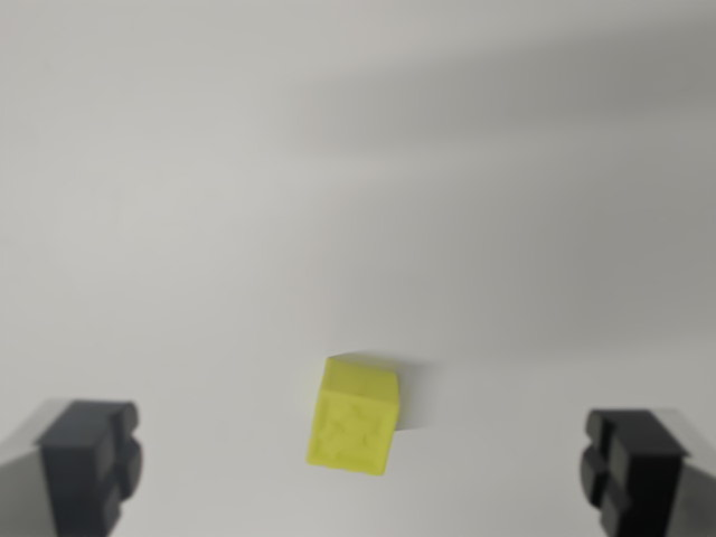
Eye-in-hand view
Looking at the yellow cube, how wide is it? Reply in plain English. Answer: Probably around 5.6 cm.
